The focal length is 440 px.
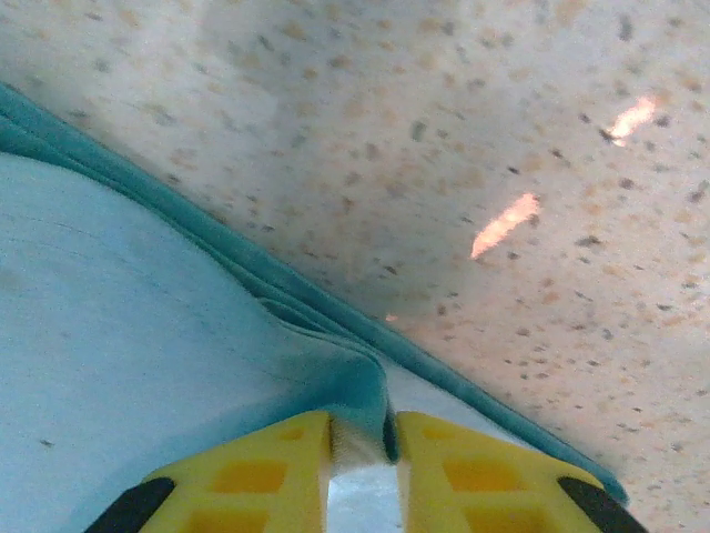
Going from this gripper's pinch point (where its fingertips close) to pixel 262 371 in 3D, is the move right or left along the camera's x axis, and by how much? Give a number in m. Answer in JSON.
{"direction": "left", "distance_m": 0.025}

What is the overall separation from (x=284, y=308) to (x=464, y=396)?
54mm

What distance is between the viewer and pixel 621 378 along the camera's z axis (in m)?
0.11

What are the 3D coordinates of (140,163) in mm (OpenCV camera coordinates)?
(-43, -21, 86)

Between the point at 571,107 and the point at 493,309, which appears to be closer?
the point at 571,107

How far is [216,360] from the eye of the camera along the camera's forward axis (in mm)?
106

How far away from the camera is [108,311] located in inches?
3.88

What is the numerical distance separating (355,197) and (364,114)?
1.6 cm

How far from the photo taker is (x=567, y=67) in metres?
0.07

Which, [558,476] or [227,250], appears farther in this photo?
[227,250]

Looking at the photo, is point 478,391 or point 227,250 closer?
point 227,250

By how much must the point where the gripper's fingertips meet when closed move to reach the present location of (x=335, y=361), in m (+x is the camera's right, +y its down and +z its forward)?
(-0.006, -0.013, 0.012)

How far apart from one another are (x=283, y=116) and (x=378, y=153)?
19mm

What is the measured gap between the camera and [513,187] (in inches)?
3.34

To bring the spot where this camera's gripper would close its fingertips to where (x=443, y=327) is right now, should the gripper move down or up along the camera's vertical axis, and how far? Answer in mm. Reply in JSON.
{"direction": "up", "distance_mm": 21}

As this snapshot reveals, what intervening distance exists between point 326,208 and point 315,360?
0.125ft

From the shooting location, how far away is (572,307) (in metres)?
0.10

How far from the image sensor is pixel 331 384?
0.349 ft

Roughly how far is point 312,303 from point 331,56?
0.05m

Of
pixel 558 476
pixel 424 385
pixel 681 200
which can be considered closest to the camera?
pixel 558 476

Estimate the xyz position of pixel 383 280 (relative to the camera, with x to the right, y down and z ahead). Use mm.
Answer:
(6, 2, 98)

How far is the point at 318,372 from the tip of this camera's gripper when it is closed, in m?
0.02

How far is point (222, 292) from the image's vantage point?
9.5 centimetres

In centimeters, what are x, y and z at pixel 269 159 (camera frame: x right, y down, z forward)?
(-1.7, -2.2, 8.4)

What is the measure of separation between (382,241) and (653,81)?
0.06 metres

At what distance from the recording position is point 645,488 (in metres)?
0.14

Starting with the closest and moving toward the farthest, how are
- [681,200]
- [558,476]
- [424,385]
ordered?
[558,476] < [681,200] < [424,385]
